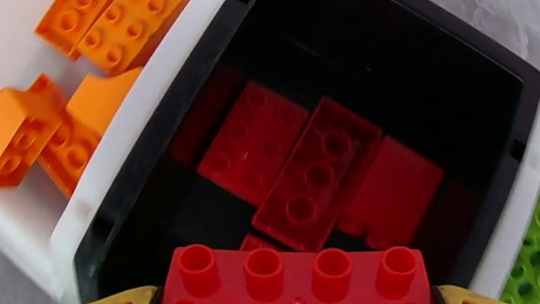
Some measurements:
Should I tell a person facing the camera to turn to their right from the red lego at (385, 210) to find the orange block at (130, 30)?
yes
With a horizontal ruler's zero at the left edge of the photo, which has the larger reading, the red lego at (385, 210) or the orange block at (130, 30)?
the red lego
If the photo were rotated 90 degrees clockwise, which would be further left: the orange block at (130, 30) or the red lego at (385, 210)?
the red lego
